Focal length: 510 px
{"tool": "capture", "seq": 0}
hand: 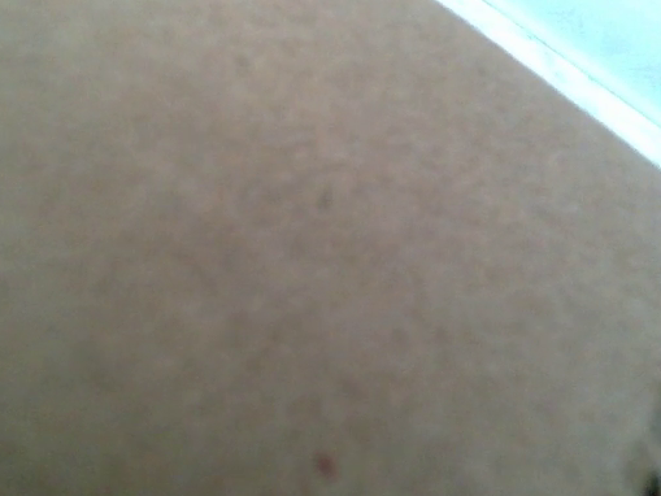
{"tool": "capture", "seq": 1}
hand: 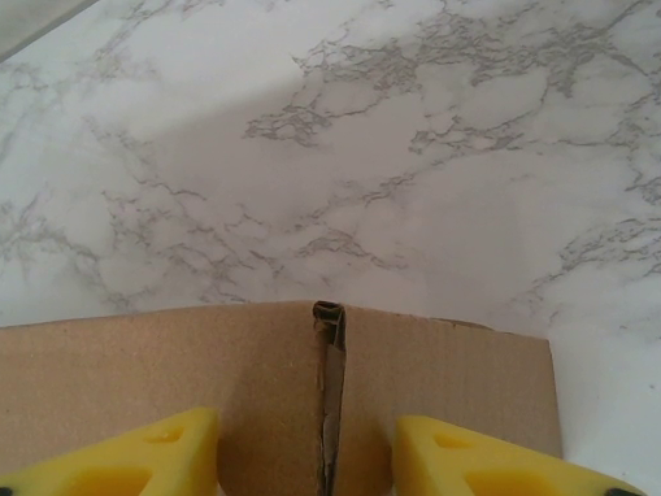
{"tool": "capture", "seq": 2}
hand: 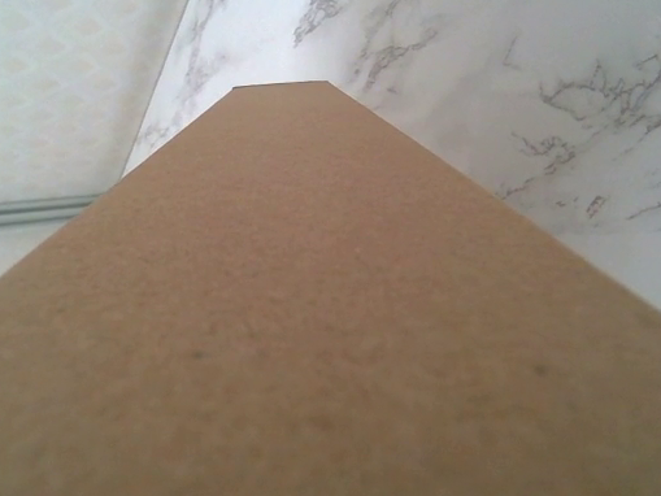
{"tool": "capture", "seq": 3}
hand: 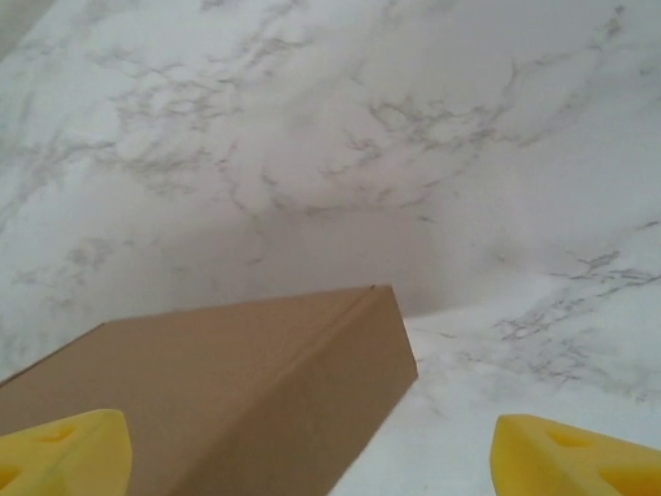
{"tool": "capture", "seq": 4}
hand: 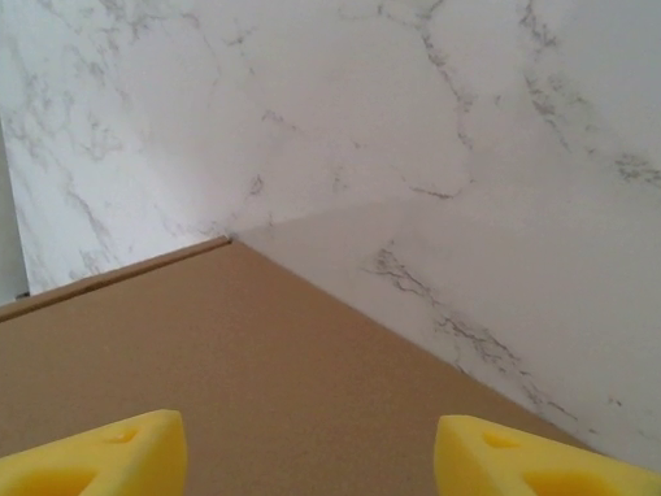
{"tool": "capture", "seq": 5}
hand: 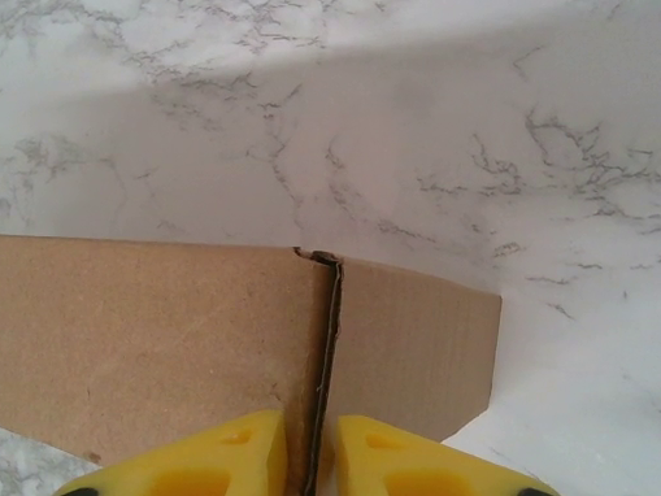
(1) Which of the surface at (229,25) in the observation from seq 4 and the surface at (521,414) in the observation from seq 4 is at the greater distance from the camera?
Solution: In terms of distance to the camera, between the surface at (229,25) in the observation from seq 4 and the surface at (521,414) in the observation from seq 4 the larger belongs to the surface at (229,25) in the observation from seq 4.
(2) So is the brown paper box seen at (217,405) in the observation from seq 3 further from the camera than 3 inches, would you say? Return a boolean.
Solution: true
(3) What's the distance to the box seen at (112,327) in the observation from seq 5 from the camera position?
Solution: The box seen at (112,327) in the observation from seq 5 appears at a camera distance of 4.5 inches.
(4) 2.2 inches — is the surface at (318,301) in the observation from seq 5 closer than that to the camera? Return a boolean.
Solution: false
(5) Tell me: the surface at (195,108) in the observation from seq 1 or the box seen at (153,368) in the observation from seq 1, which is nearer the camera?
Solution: In the depth comparison of the surface at (195,108) in the observation from seq 1 and the box seen at (153,368) in the observation from seq 1, the closer one is the box seen at (153,368) in the observation from seq 1.
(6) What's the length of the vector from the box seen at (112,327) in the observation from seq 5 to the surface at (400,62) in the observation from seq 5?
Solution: Straight-line distance, the box seen at (112,327) in the observation from seq 5 to the surface at (400,62) in the observation from seq 5: 8.2 inches.
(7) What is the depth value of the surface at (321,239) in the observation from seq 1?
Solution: The camera is separated from the surface at (321,239) in the observation from seq 1 by 11.0 inches.
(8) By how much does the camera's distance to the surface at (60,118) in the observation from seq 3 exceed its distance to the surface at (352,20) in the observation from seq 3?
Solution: The surface at (60,118) in the observation from seq 3 is farther from the camera than the surface at (352,20) in the observation from seq 3 by 9.3 inches.
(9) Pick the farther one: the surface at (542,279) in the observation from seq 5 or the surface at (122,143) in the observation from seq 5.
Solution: Comparing the surface at (122,143) in the observation from seq 5 and the surface at (542,279) in the observation from seq 5, the more distant object is the surface at (122,143) in the observation from seq 5.
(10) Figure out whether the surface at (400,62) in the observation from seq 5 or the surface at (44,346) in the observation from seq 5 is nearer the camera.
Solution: Of the surface at (44,346) in the observation from seq 5 and the surface at (400,62) in the observation from seq 5, nearest the camera position is the surface at (44,346) in the observation from seq 5.
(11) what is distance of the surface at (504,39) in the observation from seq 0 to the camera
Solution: The depth of the surface at (504,39) in the observation from seq 0 is 12.6 inches.
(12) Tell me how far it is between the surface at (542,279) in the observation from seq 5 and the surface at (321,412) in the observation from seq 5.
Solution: The actual distance between the surface at (542,279) in the observation from seq 5 and the surface at (321,412) in the observation from seq 5 is close to 6.4 inches.
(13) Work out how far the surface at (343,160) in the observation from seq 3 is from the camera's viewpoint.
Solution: The estimated depth of the surface at (343,160) in the observation from seq 3 from the camera is 13.8 inches.
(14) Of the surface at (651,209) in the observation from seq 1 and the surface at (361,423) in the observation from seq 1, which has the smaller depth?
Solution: In the depth comparison of the surface at (651,209) in the observation from seq 1 and the surface at (361,423) in the observation from seq 1, the closer one is the surface at (361,423) in the observation from seq 1.
